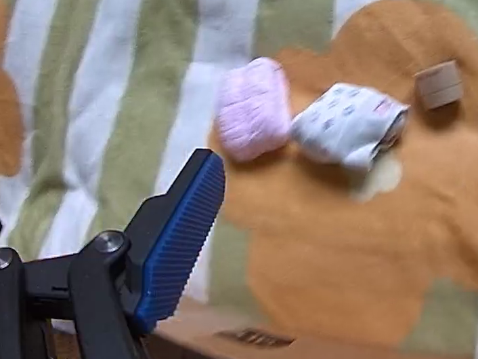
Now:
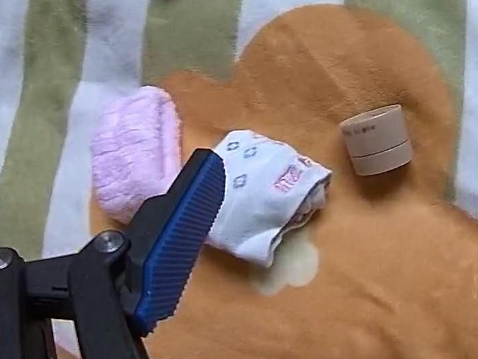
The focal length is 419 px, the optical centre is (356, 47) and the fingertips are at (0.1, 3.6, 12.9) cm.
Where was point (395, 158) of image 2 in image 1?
[453, 94]
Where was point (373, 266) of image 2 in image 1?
[440, 174]
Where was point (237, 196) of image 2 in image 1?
[346, 120]
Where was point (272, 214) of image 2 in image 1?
[372, 131]
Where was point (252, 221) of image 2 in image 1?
[357, 137]
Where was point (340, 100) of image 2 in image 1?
[411, 61]
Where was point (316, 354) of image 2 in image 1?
[401, 246]
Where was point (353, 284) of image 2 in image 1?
[427, 187]
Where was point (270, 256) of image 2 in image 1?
[370, 163]
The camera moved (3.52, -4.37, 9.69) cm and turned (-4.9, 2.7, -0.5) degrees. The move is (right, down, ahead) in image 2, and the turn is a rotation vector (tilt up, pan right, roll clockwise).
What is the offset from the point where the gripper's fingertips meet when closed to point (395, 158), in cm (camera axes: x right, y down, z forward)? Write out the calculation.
In image 1: (453, 94)
Lens distortion: small
With the camera's turn undone = (453, 94) rotated by (4.9, -2.7, 0.5) degrees = (432, 58)
Disparity in y = 58 - 158 = -100 px
Pixels from centre = 58 - 47 = 11 px
Depth = (focal length · move down - pixels from centre · move ahead) / disparity = (419 · (-4.37) - 11 · 9.69) / (-100) = (-1831.03 - 106.59) / (-100) = -1937.62 / (-100) = 19.4 cm
Right of the camera ≈ 1.8 cm
Down from the camera ≈ 5.3 cm
From the fingertips = (right, down, depth) - fingertips = (1.8, 5.3, 19.4) - (0.1, 3.6, 12.9) = (1.7, 1.7, 6.5) cm
Between the fingers? no
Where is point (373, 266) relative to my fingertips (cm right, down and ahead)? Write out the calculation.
In image 1: (440, 174)
Lens distortion: too large to triangulate
Estimated depth ≈ 18.4 cm
Right of the camera ≈ 0.8 cm
Down from the camera ≈ 10.7 cm
From the fingertips = (right, down, depth) - fingertips = (0.8, 10.7, 18.4) - (0.1, 3.6, 12.9) = (0.7, 7.1, 5.5) cm
Between the fingers? no
